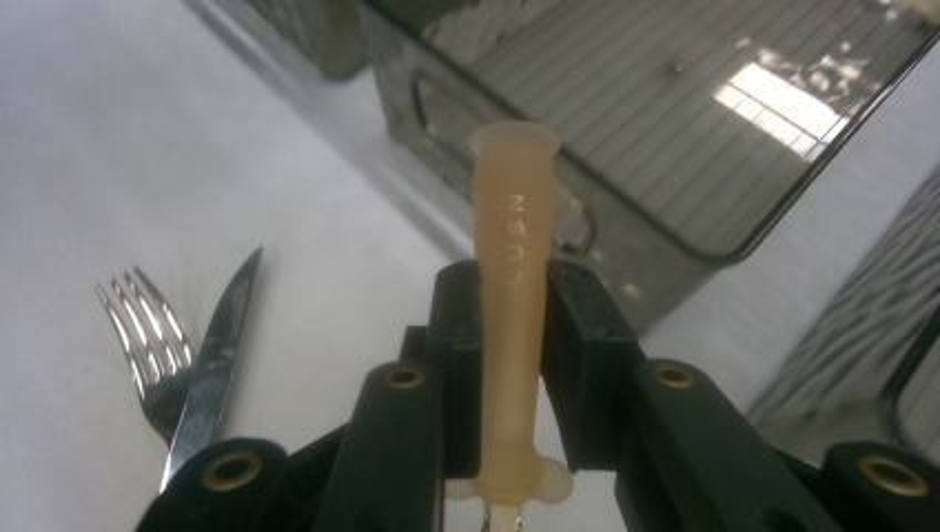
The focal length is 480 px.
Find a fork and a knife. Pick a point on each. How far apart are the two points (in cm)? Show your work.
Fork: at (154, 342), depth ≈ 19.0 cm
Knife: at (200, 417), depth ≈ 17.0 cm
Difference in the image plane ≈ 3.8 cm
Depth difference = 19.0 - 17.0 = 2.0 cm
Total distance = √(difference in the image plane² + depth difference²) = √(3.8² + 2.0²) = 4.3 cm
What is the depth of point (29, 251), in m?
0.21
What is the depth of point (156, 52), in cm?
25.4
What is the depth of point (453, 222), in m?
0.21
